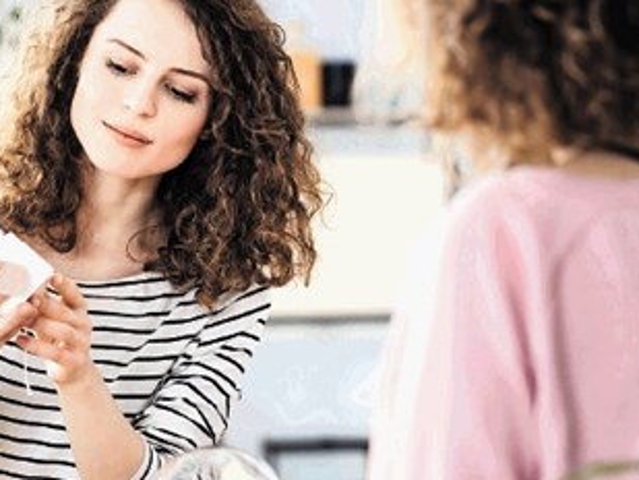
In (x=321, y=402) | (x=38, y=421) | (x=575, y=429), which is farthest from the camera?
(x=321, y=402)

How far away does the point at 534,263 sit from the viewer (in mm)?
1498

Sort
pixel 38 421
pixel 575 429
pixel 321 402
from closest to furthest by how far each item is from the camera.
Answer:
pixel 575 429 < pixel 38 421 < pixel 321 402

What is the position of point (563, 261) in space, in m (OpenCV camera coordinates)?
(0.16, 0.01, 1.51)

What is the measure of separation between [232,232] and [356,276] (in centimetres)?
294

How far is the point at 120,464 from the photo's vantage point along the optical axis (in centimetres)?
262

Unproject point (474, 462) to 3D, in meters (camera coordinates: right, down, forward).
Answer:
(0.10, 0.15, 1.49)

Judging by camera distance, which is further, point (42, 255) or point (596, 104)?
point (42, 255)

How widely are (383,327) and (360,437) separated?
0.29 metres

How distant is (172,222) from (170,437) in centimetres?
29

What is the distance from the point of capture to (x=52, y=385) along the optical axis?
2.76 m

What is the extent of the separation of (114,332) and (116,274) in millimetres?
77

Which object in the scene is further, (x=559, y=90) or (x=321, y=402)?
(x=321, y=402)

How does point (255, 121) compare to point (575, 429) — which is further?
point (255, 121)

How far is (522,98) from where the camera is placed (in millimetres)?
1558

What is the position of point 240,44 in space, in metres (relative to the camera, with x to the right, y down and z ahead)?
(-0.10, -0.24, 2.81)

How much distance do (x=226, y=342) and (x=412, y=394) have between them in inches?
51.8

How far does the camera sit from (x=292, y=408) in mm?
5909

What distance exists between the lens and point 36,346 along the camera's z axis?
2.55m

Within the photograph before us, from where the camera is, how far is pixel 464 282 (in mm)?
1514

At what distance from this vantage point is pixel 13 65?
2.97 metres

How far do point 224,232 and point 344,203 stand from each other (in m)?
2.90

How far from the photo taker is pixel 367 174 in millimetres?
5725
